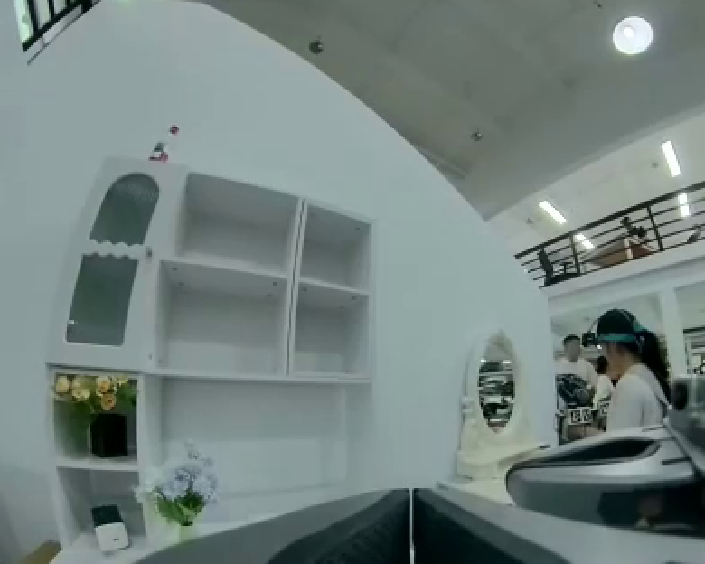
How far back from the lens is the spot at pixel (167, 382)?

approximately 83.8 cm

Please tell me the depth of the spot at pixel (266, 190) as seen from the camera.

approximately 97.5 cm

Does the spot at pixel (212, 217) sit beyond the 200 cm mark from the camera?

no

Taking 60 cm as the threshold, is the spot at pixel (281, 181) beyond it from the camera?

yes

